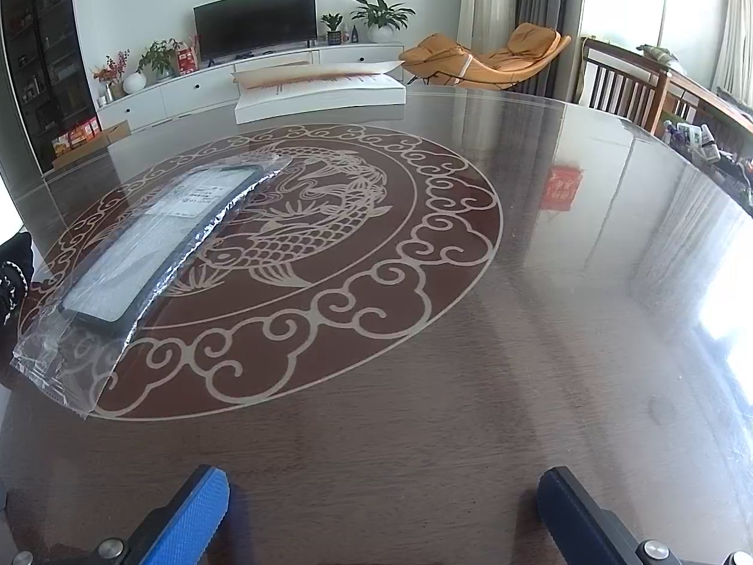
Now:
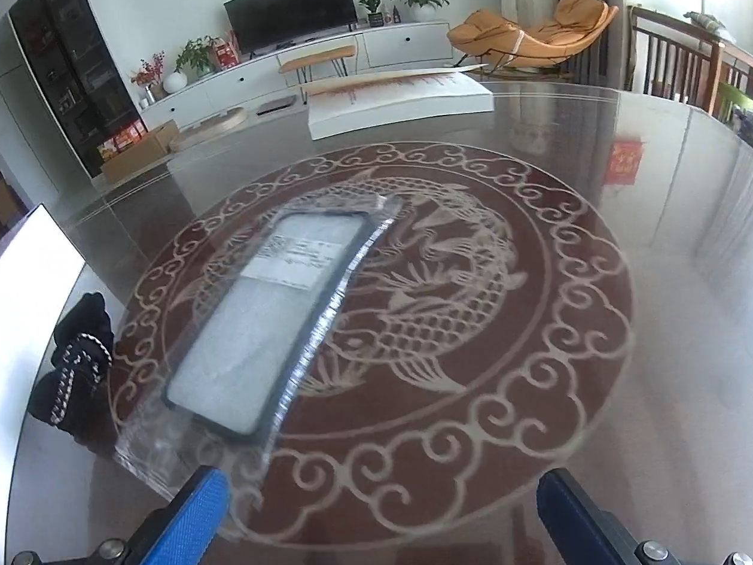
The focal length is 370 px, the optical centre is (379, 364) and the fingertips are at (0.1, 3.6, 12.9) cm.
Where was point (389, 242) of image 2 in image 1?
[274, 189]
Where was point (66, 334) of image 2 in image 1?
out of view
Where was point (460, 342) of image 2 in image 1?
[314, 252]
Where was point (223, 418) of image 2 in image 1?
[99, 313]
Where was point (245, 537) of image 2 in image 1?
[93, 414]
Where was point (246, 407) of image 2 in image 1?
[119, 303]
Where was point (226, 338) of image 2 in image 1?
[119, 255]
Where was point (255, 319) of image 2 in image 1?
[145, 241]
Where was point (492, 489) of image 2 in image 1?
[323, 364]
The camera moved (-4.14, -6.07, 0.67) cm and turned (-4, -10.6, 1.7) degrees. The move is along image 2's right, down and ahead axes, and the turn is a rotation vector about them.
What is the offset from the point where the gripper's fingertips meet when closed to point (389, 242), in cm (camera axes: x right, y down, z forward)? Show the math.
In image 1: (274, 189)
Lens distortion: too large to triangulate
Depth by eye ≈ 22.8 cm
Right of the camera ≈ 0.6 cm
Down from the camera ≈ -7.8 cm
From the fingertips = (right, down, depth) − fingertips = (0.6, -7.8, 22.8) − (0.1, 3.6, 12.9) = (0.5, -11.4, 9.9) cm
Between the fingers? no
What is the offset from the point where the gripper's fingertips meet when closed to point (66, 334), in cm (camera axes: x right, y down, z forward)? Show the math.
In image 1: out of view, so can't triangulate
Depth by eye ≈ 19.2 cm
Right of the camera ≈ -22.3 cm
Down from the camera ≈ -2.1 cm
From the fingertips = (right, down, depth) − fingertips = (-22.3, -2.1, 19.2) − (0.1, 3.6, 12.9) = (-22.4, -5.7, 6.3) cm
Between the fingers? no
